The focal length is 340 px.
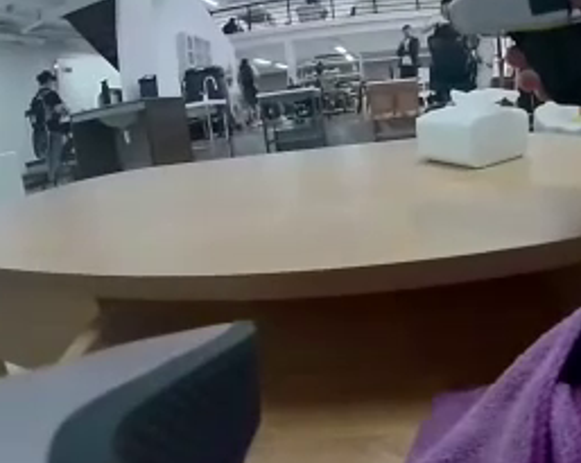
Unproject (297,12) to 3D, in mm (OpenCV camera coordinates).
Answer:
(-91, -2964, 4232)

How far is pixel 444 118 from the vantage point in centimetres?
32.1

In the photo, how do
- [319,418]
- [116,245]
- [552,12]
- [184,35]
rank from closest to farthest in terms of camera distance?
[552,12] < [319,418] < [116,245] < [184,35]

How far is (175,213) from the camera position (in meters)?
0.34

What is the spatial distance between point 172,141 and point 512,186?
2.65 metres

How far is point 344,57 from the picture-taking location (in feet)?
14.10

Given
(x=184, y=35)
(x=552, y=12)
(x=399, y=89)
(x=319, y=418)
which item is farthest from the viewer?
(x=184, y=35)

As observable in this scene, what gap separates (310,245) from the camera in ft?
0.66

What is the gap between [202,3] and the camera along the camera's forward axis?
458.3cm

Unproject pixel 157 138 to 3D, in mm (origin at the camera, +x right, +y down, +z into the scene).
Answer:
(-951, -605, 2440)

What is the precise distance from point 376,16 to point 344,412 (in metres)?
4.92

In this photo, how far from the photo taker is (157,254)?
0.24 metres

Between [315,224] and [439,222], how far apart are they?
8.4 cm

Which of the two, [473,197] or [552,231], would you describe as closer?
[552,231]

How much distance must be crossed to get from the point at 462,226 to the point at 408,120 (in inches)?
154.21

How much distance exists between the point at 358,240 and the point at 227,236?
0.316ft

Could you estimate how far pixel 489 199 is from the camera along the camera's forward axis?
0.675ft

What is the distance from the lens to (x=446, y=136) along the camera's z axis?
0.32 meters

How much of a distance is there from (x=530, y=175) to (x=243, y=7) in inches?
200.59

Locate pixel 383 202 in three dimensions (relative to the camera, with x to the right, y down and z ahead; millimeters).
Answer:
(69, -21, 255)

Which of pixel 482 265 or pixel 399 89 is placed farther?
pixel 399 89

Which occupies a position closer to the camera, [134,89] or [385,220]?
[385,220]

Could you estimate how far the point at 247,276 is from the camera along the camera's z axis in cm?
18.3
